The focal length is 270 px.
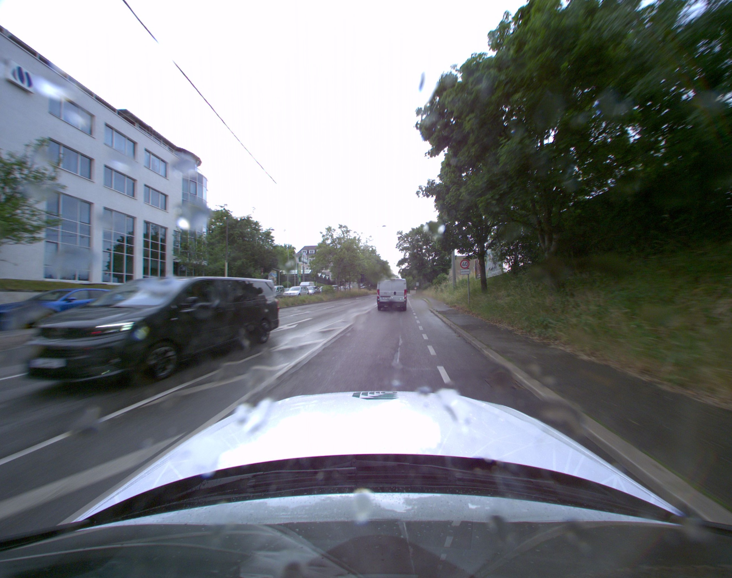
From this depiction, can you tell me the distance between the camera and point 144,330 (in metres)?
4.41

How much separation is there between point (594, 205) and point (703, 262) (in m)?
3.70

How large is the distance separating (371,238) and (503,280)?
4602 cm

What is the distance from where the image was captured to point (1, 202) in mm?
14867

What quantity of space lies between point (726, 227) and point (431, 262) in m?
50.4

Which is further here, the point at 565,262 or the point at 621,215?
the point at 565,262

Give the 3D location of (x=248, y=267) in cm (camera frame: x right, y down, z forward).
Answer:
(-1670, -263, 3747)

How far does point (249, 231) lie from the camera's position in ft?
139

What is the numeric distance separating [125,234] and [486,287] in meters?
29.7

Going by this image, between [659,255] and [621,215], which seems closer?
[659,255]

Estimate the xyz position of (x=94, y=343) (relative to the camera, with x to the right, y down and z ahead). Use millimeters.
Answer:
(-4171, 841, 4132)

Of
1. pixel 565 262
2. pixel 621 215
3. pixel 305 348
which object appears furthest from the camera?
pixel 565 262

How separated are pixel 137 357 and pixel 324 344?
3.85m

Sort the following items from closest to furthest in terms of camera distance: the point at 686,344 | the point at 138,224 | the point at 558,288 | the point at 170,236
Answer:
the point at 686,344 → the point at 558,288 → the point at 138,224 → the point at 170,236

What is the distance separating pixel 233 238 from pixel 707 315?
146 ft

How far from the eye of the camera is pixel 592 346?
18.0 ft

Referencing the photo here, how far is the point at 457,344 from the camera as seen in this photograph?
7359mm

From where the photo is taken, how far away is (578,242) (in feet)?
40.2

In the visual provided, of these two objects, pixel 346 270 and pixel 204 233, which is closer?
pixel 204 233

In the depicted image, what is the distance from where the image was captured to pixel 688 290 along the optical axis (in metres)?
5.68

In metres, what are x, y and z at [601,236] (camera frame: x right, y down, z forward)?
(7.88, -1.74, 9.39)

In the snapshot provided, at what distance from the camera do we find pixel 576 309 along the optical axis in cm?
709

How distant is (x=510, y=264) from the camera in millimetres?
18202
